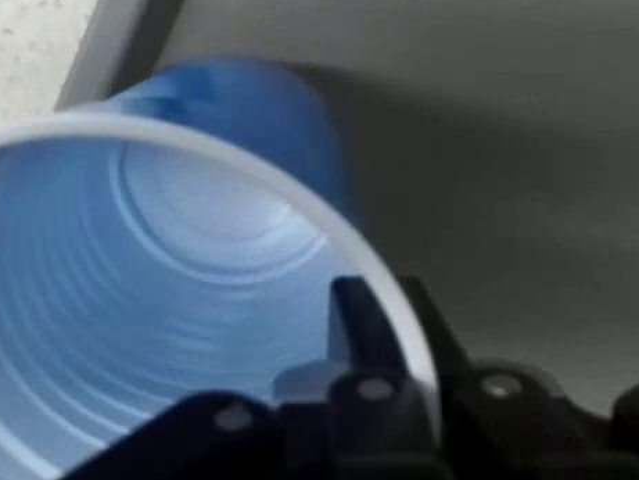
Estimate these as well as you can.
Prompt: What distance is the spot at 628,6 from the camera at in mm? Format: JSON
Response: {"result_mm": 276}

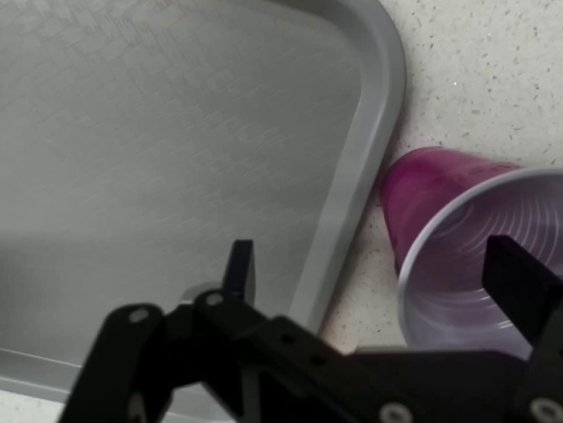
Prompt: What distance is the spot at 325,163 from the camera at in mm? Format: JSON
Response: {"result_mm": 255}

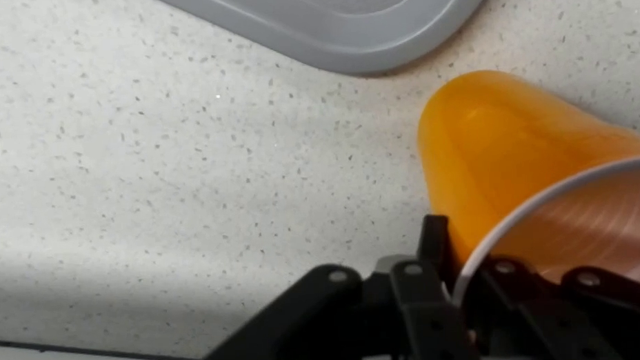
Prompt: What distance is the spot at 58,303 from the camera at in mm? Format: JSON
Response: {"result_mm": 327}

